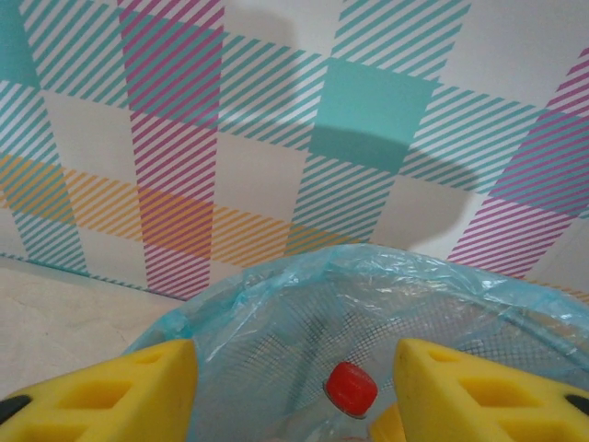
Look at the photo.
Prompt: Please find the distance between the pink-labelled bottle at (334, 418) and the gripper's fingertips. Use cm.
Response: 16 cm

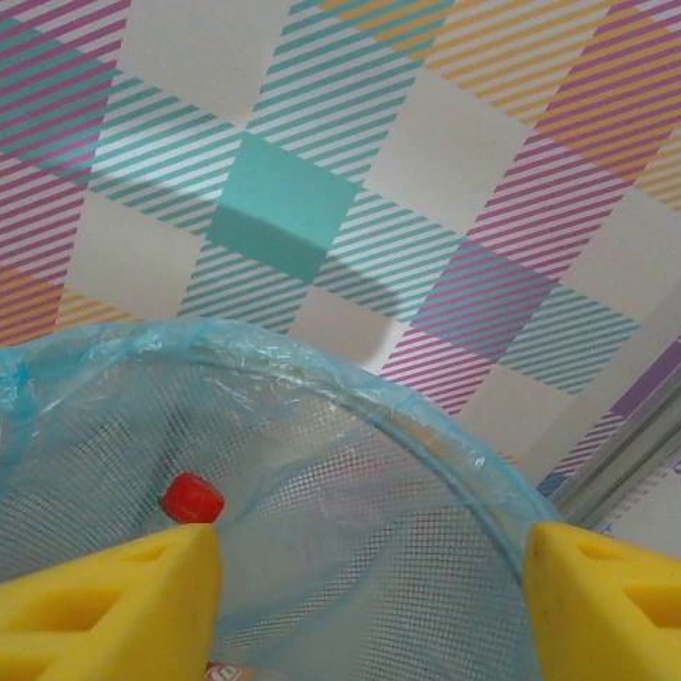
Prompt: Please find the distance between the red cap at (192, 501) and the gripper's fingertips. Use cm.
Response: 22 cm

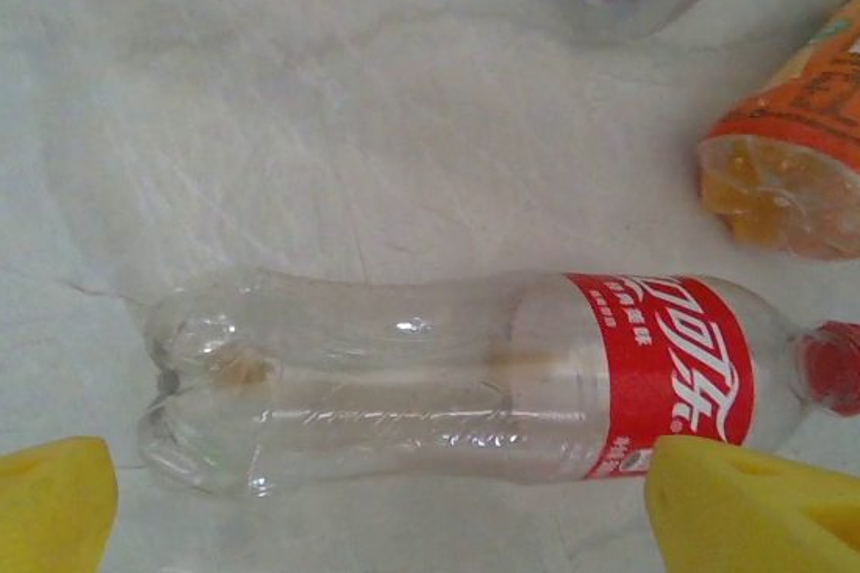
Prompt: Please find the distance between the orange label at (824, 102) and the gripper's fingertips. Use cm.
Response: 19 cm

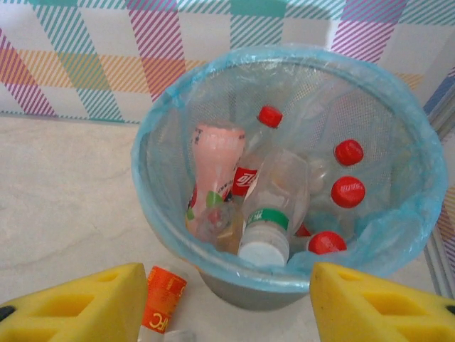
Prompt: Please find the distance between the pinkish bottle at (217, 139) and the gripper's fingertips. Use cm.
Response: 24 cm

